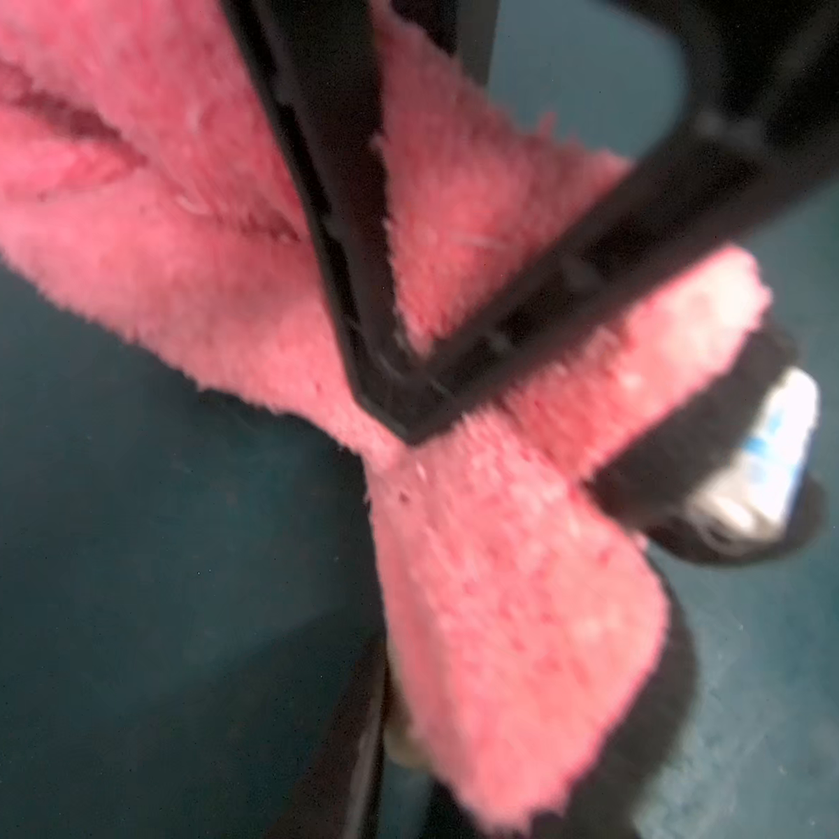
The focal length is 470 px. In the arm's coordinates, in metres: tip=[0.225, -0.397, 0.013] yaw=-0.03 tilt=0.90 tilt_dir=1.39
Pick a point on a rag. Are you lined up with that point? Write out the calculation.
Rag: at (186, 241)
Where the gripper would land, going straight down: (443, 673)
Gap right in the picture ~ -0.049 m
Gap up in the picture ~ 0.060 m
Picture right, in the arm's axes = (cos(yaw), sin(yaw)) = (cos(-0.03), sin(-0.03)) = (1.000, -0.030)
Picture up, in the arm's axes = (-sin(yaw), cos(yaw)) = (0.030, 1.000)
Move = gap right * picture right + gap up * picture up = -0.049 * (1.000, -0.030) + 0.060 * (0.030, 1.000) = (-0.047, 0.061) m
New position = tip + move = (0.225, -0.397) + (-0.047, 0.061) = (0.178, -0.336) m
Length of the move = sqrt((-0.047)**2 + 0.061**2) = 0.077 m
Lined up (within 0.02 m)? 0.077 >= 0.02, so no
